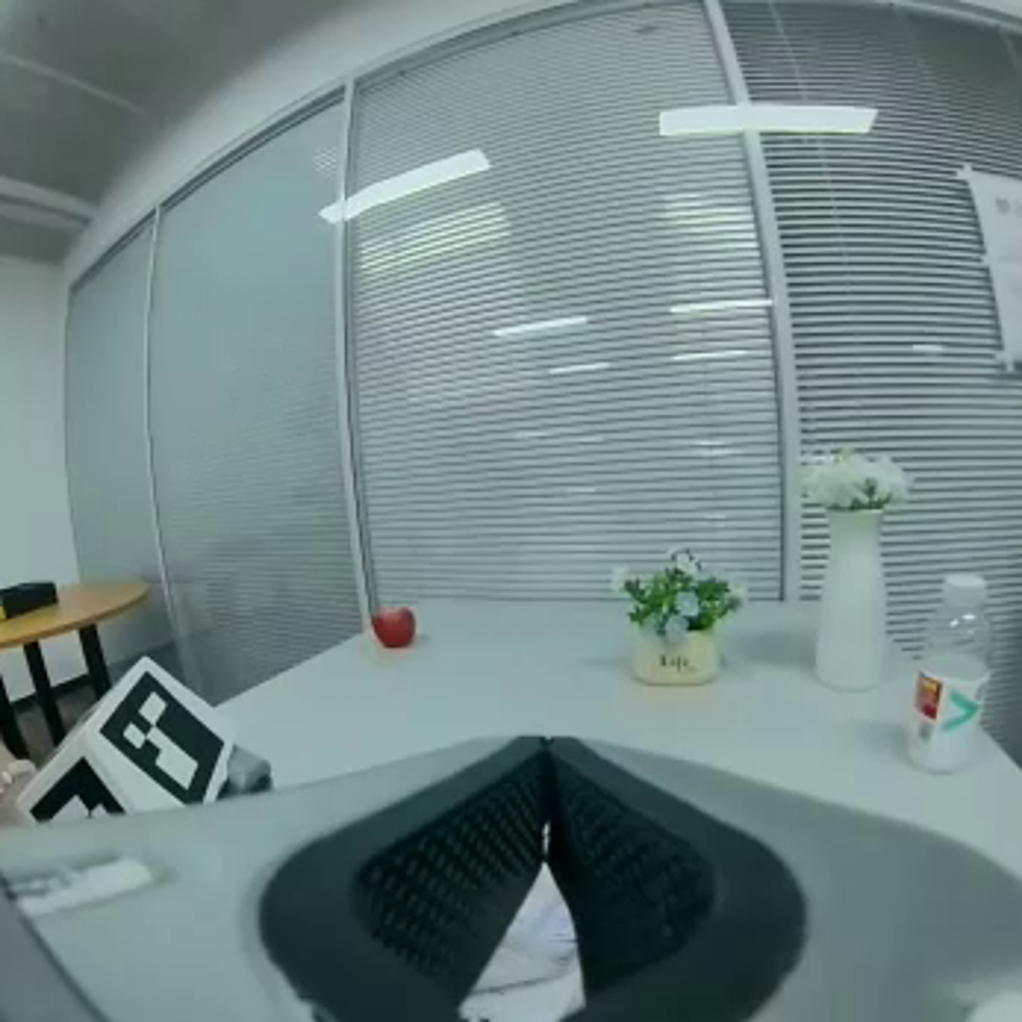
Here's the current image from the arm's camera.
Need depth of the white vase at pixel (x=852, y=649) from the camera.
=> 50.8 cm.
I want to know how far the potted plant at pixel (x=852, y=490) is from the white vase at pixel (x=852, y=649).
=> 21.0 cm.
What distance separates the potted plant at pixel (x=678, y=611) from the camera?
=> 56.2 cm.
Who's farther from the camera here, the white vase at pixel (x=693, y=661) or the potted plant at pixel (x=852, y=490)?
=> The white vase.
